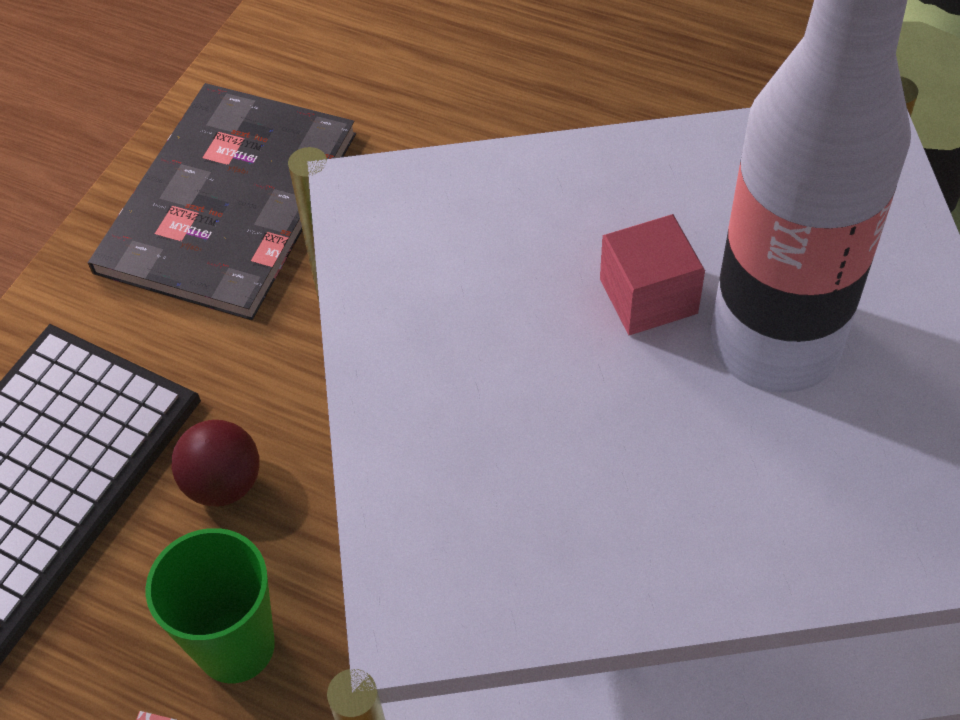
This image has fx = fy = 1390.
Prompt: distance the book seen at [219, 202] and the ball seen at [215, 463]
[a] 5.4 inches
[b] 10.0 inches
Response: b

Prompt: Need depth of the book seen at [219, 202] from the camera.
[a] 29.5 inches
[b] 41.5 inches
Response: b

Prompt: The cup seen at [214, 600] or the cube seen at [651, 274]: which one is farther away from the camera?
[a] the cup
[b] the cube
Response: a

